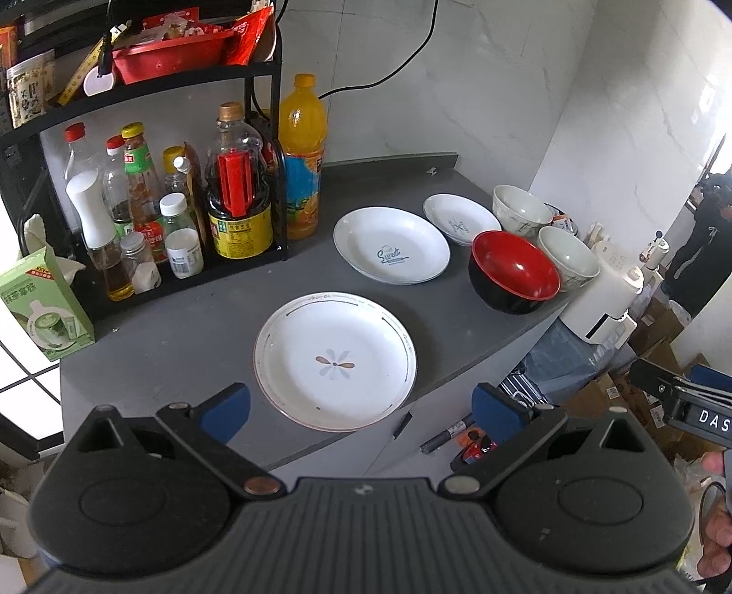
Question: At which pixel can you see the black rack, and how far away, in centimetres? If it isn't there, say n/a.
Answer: column 145, row 86, 27.1cm

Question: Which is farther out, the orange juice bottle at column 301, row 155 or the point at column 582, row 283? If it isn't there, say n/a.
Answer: the point at column 582, row 283

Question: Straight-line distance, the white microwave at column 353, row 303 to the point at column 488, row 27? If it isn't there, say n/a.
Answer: n/a

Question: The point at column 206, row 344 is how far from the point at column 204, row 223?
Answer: 19.5cm

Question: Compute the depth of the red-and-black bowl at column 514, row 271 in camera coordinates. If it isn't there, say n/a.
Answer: 58.7cm

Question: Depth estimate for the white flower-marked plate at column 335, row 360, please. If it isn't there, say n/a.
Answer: 44.0cm

